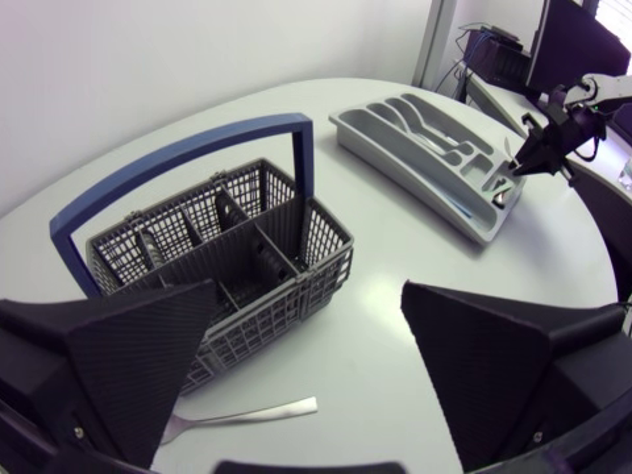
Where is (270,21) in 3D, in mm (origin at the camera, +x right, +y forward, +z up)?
(-108, 581, 519)

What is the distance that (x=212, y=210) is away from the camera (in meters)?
0.324

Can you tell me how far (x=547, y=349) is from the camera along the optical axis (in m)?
0.040

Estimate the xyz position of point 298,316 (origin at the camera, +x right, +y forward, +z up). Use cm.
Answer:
(-1.8, 30.0, -8.2)

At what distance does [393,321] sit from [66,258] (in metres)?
0.334

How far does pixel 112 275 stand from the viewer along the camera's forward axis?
26.5 cm

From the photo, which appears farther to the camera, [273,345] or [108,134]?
[108,134]

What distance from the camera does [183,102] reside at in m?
0.577

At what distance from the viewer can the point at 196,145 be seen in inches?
6.73

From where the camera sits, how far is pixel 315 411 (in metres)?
0.270

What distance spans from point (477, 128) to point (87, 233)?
919mm

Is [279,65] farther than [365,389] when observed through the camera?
Yes

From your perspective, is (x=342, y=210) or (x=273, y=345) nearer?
(x=273, y=345)

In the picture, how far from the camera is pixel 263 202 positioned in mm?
362

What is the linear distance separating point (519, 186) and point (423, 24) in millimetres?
963

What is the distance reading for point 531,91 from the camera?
1.020 meters

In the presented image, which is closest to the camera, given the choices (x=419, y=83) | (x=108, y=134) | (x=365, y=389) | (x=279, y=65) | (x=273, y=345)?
(x=365, y=389)

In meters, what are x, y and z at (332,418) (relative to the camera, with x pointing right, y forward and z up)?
(0.018, 0.268, -0.187)

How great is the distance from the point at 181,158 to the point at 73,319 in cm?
14.4

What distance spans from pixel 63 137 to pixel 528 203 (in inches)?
38.00

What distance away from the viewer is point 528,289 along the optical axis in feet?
1.261

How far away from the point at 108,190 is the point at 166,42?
0.502 meters

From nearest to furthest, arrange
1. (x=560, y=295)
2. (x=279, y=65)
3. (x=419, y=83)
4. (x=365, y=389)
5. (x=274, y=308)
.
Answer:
(x=274, y=308) < (x=365, y=389) < (x=560, y=295) < (x=279, y=65) < (x=419, y=83)
